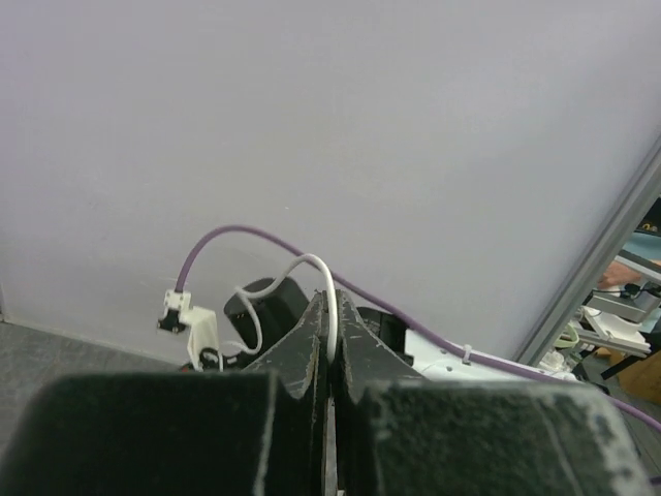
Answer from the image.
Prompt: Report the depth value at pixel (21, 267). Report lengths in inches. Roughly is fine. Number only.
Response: 30

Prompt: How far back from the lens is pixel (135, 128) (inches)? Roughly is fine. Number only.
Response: 24

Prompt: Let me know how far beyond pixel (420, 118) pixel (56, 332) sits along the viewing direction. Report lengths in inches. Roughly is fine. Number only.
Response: 8

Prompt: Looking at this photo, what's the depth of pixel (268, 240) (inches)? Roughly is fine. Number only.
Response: 27

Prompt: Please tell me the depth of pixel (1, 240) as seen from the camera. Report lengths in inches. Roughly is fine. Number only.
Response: 29

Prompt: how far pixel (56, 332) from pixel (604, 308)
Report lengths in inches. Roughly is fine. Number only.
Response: 43

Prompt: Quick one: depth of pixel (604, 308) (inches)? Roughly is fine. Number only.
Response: 32

